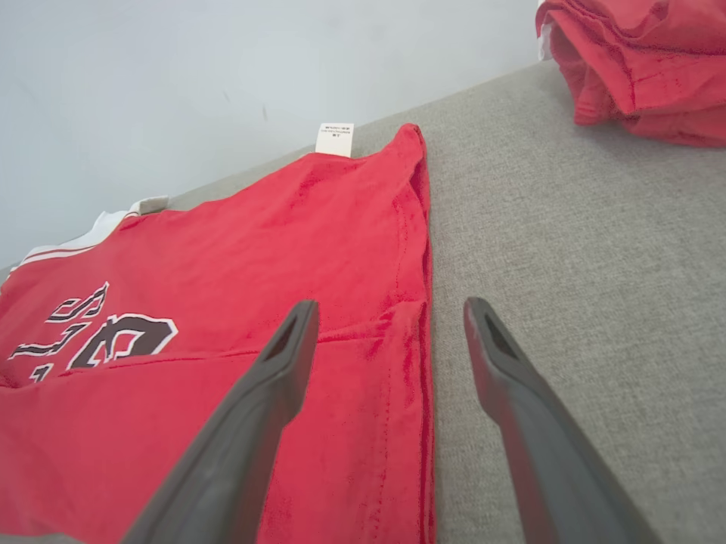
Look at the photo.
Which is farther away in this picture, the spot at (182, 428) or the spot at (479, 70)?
spot at (479, 70)

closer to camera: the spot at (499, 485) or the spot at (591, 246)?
spot at (499, 485)

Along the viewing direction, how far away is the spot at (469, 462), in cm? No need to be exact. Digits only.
12

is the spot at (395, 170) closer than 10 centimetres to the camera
No

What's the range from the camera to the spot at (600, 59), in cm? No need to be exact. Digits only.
17

